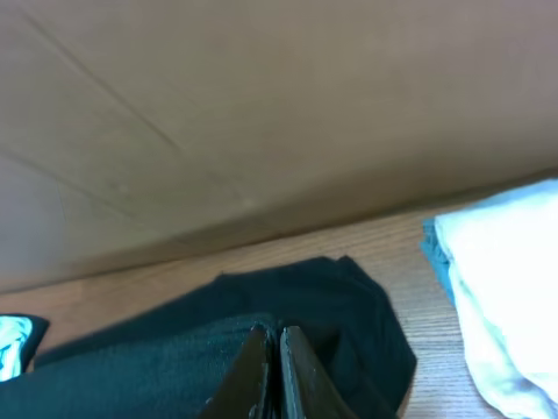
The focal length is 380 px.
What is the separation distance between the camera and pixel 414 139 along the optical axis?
372 millimetres

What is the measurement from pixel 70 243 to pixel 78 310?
0.189m

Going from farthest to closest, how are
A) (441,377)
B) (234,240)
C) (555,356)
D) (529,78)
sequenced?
(234,240) → (441,377) → (529,78) → (555,356)

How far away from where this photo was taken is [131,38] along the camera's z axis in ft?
0.830

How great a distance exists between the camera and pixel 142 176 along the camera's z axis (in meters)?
0.404

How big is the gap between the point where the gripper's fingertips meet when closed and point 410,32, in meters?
0.248

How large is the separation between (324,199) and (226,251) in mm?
211

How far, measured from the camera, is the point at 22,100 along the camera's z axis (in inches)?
11.65

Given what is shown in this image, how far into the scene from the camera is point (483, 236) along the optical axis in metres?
0.356

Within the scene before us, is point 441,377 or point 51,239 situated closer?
point 441,377

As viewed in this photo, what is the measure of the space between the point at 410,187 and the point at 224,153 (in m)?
0.233

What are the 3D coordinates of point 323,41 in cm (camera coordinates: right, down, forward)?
(3.1, -11.8, 26.5)

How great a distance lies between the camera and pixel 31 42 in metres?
0.250

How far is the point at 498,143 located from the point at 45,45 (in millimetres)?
410

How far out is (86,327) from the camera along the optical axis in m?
0.656

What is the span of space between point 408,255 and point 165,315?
0.373 meters

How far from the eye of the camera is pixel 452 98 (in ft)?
1.065

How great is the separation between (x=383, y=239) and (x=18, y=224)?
1.597 ft

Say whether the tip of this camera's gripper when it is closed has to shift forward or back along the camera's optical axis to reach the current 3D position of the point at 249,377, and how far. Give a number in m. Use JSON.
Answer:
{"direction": "back", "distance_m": 0.029}

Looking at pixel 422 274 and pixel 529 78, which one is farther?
pixel 422 274

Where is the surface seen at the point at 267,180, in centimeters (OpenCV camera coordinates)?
(-1.3, -3.2, 42.8)

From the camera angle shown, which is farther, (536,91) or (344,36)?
(536,91)

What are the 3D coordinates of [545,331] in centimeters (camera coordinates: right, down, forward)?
(21.1, 9.6, 29.8)

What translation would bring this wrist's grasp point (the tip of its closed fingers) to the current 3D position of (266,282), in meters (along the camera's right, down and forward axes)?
(-0.017, 0.070, 0.446)

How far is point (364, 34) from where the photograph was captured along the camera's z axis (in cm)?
26.1

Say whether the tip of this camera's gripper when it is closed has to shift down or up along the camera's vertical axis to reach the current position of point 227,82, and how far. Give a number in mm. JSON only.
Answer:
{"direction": "up", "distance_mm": 134}

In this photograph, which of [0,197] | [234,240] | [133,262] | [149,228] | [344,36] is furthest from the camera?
[133,262]
